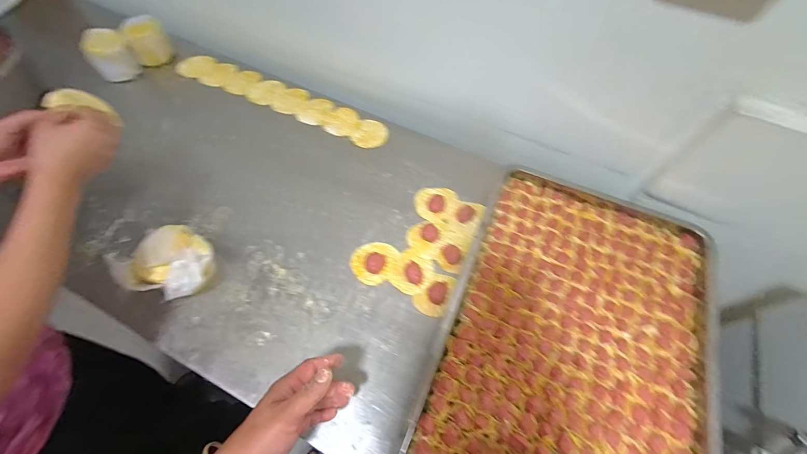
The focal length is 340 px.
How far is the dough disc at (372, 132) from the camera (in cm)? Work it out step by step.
Edge pixels: (350, 136), (389, 136)
Physical span ≈ 8.9 cm
Apparent span = 389 - 350 = 39 px
Distance from the camera = focal length * physical span / apparent span = 340 * 8.9 / 39 = 77.6 cm
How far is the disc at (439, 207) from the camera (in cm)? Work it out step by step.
Edge pixels: (413, 201), (459, 201)
Physical span ≈ 9.2 cm
Apparent span = 459 - 413 = 46 px
Distance from the camera = focal length * physical span / apparent span = 340 * 9.2 / 46 = 68.0 cm
